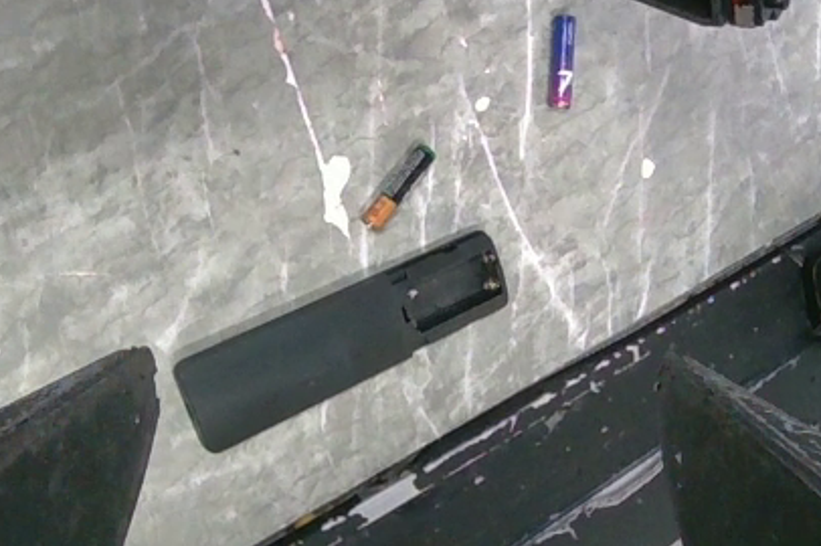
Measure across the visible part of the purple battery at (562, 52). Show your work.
True size ≈ 4.4 cm
Edge pixels: (560, 108), (564, 15)
Apparent size = √((564 - 560)² + (108 - 15)²) = 93 px
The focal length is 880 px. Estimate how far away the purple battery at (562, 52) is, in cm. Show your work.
Distance from the camera = focal length · true size / apparent size = 880 · 4.4 / 93 = 41.6 cm
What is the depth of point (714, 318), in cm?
48.6
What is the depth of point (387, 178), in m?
0.376
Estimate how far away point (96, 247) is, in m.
0.317
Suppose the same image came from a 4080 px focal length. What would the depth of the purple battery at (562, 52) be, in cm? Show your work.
Distance from the camera = focal length · true size / apparent size = 4080 · 4.4 / 93 = 193.0 cm
